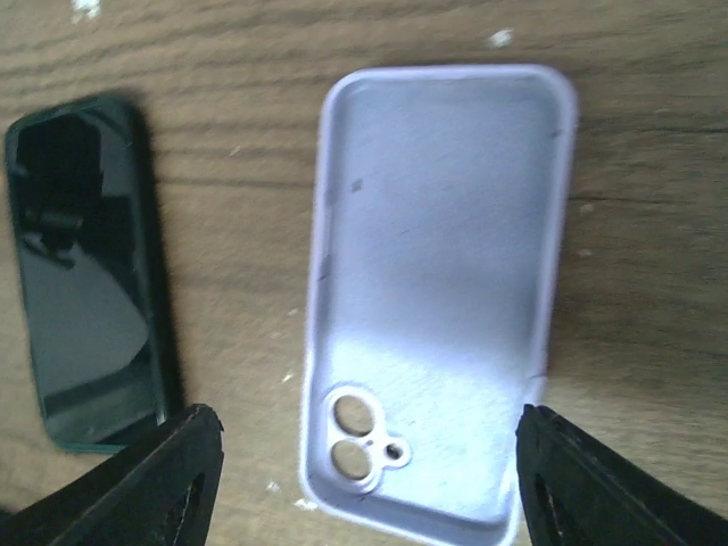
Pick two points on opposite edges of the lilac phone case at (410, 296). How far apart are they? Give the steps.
Actual size: about 8.0 cm
Edges: (308, 285), (551, 313)
Size in the image = sqrt((551 - 308)^2 + (313 - 285)^2) = 245 px
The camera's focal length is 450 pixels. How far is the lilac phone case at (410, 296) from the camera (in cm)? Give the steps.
Depth = focal length * actual size / size in the image = 450 * 8.0 / 245 = 14.7 cm
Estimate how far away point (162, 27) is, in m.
0.179
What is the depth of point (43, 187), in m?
0.192
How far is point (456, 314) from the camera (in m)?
0.148
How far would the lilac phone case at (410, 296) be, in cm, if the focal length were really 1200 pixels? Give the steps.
Depth = focal length * actual size / size in the image = 1200 * 8.0 / 245 = 39.2 cm
